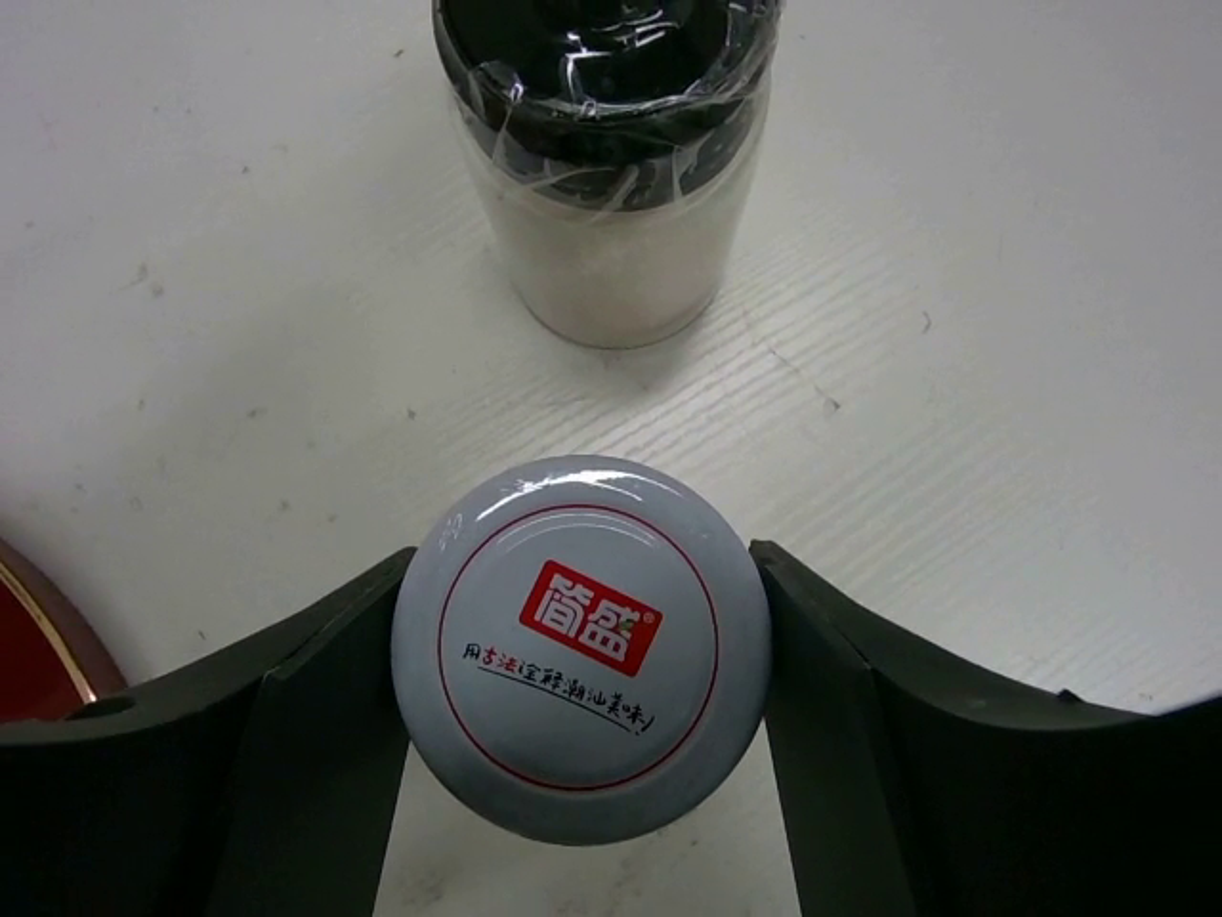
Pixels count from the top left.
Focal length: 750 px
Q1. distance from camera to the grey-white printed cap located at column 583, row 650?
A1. 10.8 cm.

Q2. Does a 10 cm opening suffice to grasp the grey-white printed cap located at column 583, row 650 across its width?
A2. Yes.

